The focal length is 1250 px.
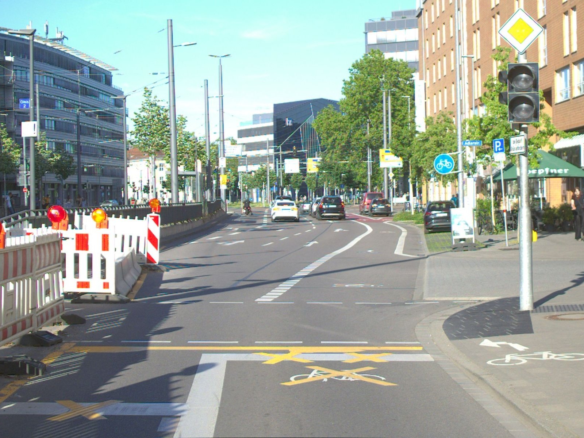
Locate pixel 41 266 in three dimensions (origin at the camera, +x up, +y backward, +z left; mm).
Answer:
(-485, -12699, 2546)

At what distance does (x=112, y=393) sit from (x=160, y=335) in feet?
13.5

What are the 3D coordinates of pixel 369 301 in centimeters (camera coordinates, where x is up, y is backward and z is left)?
(-123, -1878, -116)

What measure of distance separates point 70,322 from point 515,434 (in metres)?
7.71

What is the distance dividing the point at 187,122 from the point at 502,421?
5736 centimetres

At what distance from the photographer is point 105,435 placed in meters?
8.06

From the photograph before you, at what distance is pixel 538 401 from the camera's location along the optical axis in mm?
9041

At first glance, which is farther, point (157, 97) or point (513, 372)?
point (157, 97)

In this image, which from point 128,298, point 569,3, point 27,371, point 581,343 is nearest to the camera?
point 27,371

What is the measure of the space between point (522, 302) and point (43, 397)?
944cm

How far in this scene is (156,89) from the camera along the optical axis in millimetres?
53272

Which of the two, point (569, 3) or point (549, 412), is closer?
point (549, 412)

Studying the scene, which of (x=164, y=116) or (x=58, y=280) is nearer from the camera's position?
(x=58, y=280)

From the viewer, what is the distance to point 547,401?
29.6ft

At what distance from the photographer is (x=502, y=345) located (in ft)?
41.4

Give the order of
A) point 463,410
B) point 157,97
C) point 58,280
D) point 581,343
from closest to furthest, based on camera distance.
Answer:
point 463,410, point 581,343, point 58,280, point 157,97

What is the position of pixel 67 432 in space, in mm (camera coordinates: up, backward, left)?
(-1384, -8150, 1465)

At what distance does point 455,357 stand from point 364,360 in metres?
0.92

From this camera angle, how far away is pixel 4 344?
11206 millimetres

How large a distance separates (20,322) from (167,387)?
7.95 feet

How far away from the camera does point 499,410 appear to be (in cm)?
914

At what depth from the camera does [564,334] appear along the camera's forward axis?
13308 mm

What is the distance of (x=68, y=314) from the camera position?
14474 millimetres
